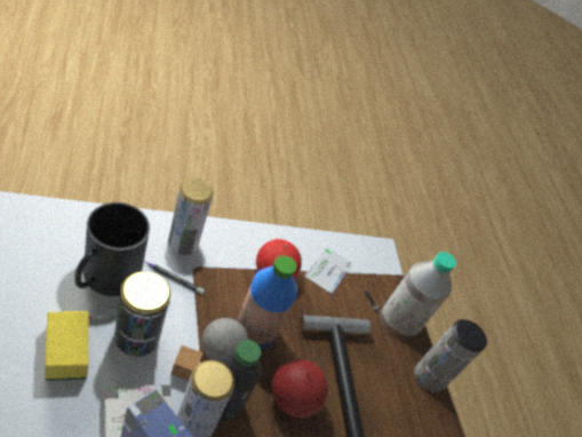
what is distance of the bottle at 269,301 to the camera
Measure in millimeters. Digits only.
858
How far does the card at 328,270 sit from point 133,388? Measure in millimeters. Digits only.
411
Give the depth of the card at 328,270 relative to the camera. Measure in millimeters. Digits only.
1091
